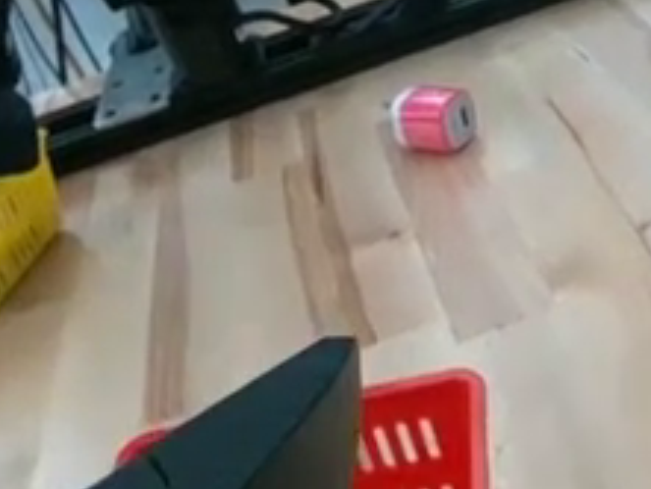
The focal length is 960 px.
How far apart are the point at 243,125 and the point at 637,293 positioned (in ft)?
1.072

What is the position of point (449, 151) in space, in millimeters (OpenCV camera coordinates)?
(67, -49, 501)

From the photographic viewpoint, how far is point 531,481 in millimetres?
307

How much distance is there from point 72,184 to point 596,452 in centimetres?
42.2

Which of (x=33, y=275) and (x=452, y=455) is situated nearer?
(x=452, y=455)

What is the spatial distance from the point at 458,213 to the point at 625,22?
0.203m

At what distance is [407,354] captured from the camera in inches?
15.02

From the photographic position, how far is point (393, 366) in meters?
0.379

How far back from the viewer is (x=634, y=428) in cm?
30.8

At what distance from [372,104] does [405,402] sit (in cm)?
33.2

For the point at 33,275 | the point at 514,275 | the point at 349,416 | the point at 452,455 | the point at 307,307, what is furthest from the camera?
the point at 33,275

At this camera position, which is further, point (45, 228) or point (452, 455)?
point (45, 228)

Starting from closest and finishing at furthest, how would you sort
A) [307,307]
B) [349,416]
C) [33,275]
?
[349,416] → [307,307] → [33,275]

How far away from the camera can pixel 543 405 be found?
1.092ft

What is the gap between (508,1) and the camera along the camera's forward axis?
615 mm

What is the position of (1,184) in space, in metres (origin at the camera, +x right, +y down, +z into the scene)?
(-0.165, -0.032, 0.527)

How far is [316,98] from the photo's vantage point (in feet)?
2.027

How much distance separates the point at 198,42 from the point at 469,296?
1.006 ft

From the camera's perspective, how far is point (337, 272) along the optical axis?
44.7 cm

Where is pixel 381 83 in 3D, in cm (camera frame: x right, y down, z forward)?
(3.7, -10.2, 60.2)

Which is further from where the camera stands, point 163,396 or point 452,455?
point 163,396

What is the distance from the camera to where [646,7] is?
1.870ft

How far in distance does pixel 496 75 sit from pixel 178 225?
203 millimetres
